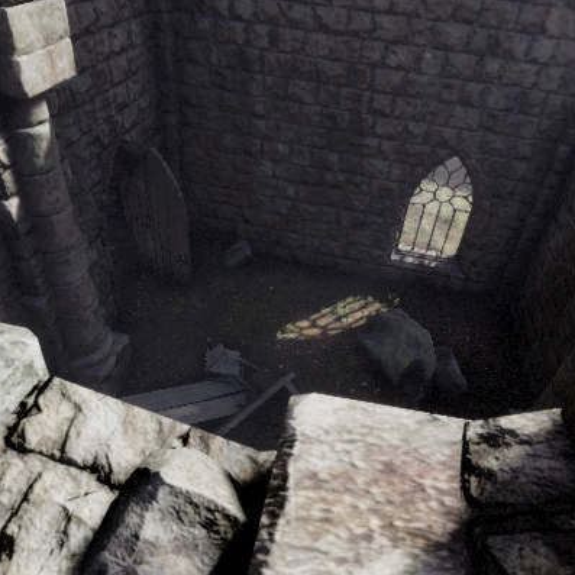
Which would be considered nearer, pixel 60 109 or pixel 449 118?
pixel 60 109

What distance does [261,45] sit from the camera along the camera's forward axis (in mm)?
9002

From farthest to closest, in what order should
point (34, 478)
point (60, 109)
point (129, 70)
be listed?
point (129, 70) → point (60, 109) → point (34, 478)

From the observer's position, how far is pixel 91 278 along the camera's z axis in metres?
8.31

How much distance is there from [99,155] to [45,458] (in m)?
7.29

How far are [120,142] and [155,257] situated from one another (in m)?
3.08

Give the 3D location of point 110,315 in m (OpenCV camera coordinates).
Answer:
(-3.64, 0.53, 9.89)

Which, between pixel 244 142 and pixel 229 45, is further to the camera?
pixel 244 142

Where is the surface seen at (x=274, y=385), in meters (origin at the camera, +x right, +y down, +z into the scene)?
(-0.22, 1.77, 8.68)

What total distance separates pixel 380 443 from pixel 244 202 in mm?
10154

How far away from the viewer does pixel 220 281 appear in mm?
11199

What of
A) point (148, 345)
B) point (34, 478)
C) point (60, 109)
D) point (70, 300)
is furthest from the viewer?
point (148, 345)

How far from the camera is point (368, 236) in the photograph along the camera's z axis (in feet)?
37.1

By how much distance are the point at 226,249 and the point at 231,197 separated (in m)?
1.34

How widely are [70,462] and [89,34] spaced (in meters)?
7.35

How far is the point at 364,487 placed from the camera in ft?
5.49

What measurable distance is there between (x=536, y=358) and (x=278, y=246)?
6493 mm

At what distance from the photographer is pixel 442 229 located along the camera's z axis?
14.1m

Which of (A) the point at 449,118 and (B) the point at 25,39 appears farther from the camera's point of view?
(A) the point at 449,118

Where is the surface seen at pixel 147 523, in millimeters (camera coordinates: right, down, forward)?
(-476, 801, 1686)

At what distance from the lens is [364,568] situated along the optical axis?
149 cm

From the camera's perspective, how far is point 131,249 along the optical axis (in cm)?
1213

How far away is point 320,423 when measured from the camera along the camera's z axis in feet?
6.07
